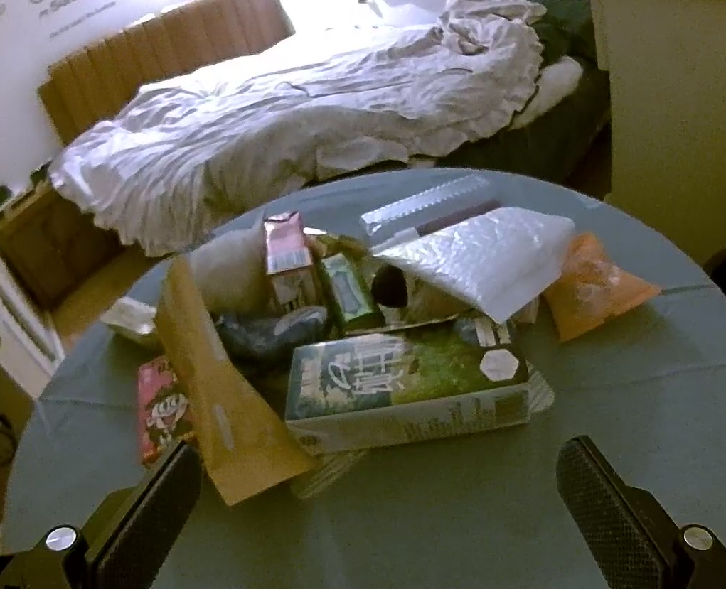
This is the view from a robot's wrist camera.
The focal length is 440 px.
1. how far is the point at (116, 116) from the point at (109, 193) in real life
Answer in a sentence.
The segment joining the point at (109, 193) and the point at (116, 116) has a length of 79.5cm.
2. Quick sanity check: the point at (264, 239) more than 20cm out from the camera?
yes
3. How far away from the viewer does the point at (96, 442) sit? Tell me briefly.
Measured from the camera, the point at (96, 442) is 27.0cm away.
4. Check: the point at (577, 415) nearer than 30cm to camera?
yes
5. which is deeper the point at (116, 116) or the point at (109, 193)
Answer in a sentence.
From the camera's viewpoint, the farther of the point at (116, 116) and the point at (109, 193) is the point at (116, 116).
6. Which of the point at (510, 527) or the point at (637, 344) is the shorter distance from the camera? Answer in a sentence.
When the point at (510, 527) and the point at (637, 344) are compared by distance to the camera, the closer is the point at (510, 527).
